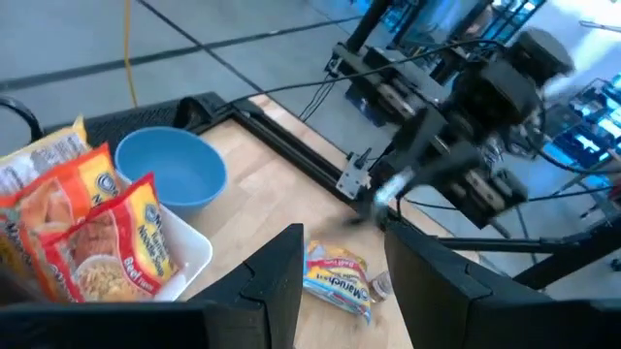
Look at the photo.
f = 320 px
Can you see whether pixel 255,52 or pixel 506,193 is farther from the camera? pixel 255,52
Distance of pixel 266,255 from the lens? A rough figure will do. 79 millimetres
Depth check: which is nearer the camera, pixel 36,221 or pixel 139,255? pixel 36,221
